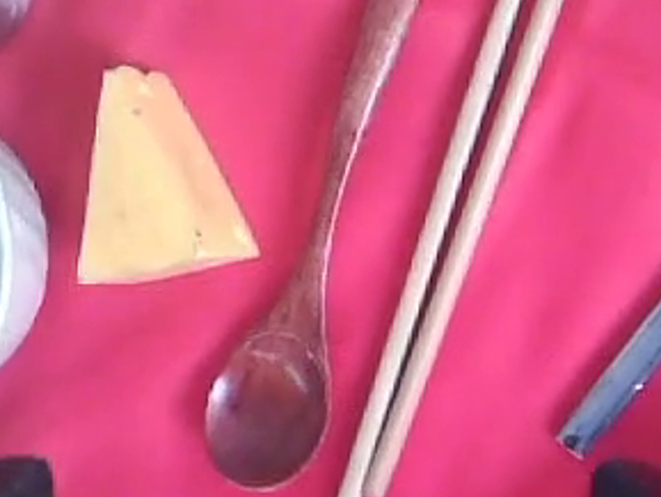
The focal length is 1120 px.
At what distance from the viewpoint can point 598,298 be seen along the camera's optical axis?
1.069 feet

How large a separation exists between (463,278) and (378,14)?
0.274 ft

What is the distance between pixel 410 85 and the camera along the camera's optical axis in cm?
34.6

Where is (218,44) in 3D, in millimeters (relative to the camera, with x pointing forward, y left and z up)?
(373, 37, 68)

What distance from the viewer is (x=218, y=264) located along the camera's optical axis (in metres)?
0.374

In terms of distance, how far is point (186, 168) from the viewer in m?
0.358

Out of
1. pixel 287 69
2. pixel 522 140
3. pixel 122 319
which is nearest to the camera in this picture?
pixel 522 140

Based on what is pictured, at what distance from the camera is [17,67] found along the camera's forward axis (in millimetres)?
408

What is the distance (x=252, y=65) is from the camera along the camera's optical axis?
36.8 cm

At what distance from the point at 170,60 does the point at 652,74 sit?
0.521 ft

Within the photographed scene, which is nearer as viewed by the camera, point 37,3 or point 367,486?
point 367,486

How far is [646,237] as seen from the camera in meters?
0.320

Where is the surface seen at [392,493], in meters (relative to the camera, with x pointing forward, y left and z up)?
(0.355, -0.019, -0.076)

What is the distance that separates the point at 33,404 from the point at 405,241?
0.505 feet

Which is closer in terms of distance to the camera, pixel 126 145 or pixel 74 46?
pixel 126 145

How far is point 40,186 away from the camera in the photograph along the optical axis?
0.405 metres

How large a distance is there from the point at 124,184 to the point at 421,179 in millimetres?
93

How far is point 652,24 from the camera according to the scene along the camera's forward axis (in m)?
0.316

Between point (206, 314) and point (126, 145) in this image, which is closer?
point (126, 145)

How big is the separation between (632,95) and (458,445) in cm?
11.6

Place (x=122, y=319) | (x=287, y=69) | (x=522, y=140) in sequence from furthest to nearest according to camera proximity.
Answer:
(x=122, y=319) → (x=287, y=69) → (x=522, y=140)

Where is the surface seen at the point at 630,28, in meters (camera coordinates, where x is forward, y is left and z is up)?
(0.319, -0.084, 0.062)

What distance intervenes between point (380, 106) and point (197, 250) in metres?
0.072
